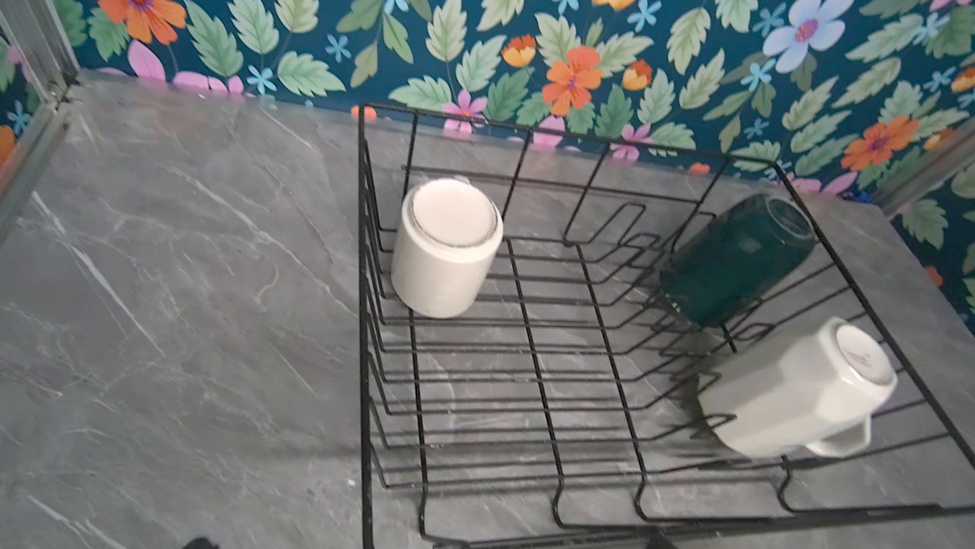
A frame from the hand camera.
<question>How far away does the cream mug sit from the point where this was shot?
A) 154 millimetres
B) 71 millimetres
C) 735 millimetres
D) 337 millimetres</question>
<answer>D)</answer>
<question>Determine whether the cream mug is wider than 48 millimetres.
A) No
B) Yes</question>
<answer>B)</answer>
